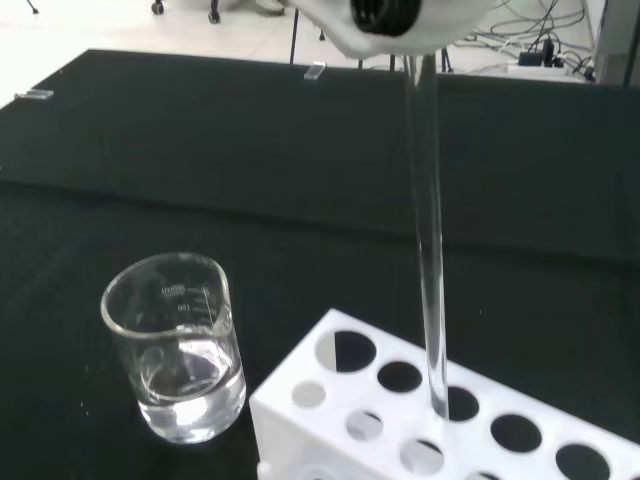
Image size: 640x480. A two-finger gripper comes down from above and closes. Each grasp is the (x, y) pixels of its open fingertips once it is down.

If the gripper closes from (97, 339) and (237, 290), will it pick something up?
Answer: Yes

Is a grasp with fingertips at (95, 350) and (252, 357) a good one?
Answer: Yes

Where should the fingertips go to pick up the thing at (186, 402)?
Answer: [[93, 351], [249, 304]]

